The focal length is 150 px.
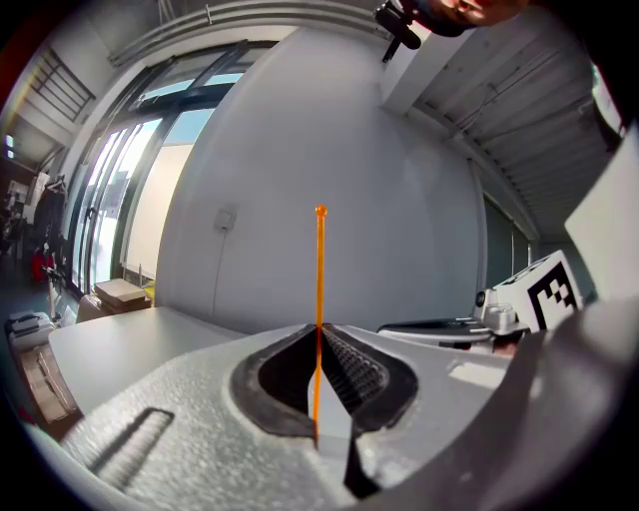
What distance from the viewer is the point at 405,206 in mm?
828

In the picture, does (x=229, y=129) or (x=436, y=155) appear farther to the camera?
(x=436, y=155)

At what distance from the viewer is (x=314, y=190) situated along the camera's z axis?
0.734 m

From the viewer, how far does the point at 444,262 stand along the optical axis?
0.872 meters

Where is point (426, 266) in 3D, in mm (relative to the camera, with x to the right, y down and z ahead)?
(670, 80, 834)

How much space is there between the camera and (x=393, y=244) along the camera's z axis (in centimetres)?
79.5

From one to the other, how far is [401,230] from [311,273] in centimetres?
57.9

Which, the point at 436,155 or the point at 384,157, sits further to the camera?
the point at 436,155

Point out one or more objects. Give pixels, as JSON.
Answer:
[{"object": "thin orange star stick", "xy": [318, 290]}]

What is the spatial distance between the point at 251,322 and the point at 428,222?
3.926 feet

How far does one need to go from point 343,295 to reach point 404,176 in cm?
84.7

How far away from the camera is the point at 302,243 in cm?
71.0

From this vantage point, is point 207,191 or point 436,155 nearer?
point 207,191

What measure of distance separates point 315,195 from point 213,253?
1.902 ft

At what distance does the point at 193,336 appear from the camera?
42.9cm

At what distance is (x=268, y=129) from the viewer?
70.7cm

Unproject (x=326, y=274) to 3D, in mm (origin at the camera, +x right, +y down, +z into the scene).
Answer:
(31, 100, 719)

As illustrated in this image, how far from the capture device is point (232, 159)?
669mm
